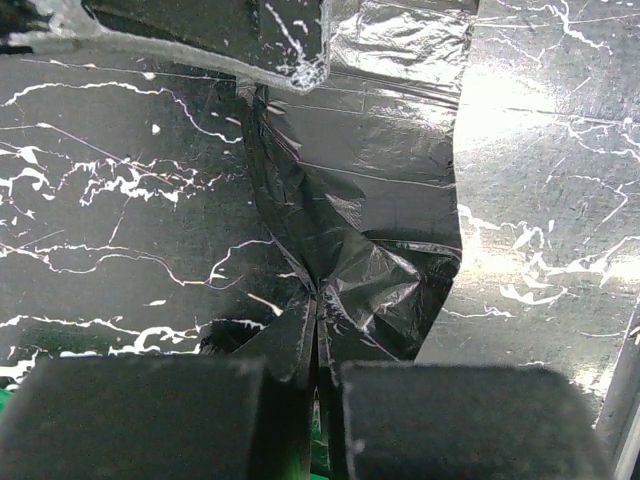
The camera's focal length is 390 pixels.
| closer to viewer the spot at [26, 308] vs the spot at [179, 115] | The spot at [179, 115]. |
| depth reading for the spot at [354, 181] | 20.9 centimetres. |
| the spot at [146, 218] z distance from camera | 22.4 centimetres. |
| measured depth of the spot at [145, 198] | 22.0 centimetres. |
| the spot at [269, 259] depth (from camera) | 22.9 centimetres. |
